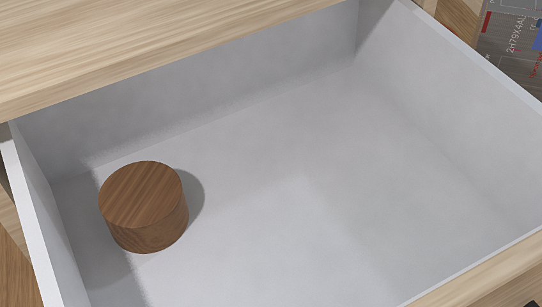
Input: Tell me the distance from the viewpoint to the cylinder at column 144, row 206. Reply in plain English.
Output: It's about 35.4 cm away.
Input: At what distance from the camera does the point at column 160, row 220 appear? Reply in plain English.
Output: It's roughly 34.7 cm from the lens.
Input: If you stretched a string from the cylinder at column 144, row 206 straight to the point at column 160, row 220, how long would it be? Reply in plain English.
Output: About 1.5 cm, straight-line.
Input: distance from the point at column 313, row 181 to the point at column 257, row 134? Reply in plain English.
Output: Around 6.4 cm.
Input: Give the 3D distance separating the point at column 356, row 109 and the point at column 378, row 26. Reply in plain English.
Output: Approximately 6.8 cm.
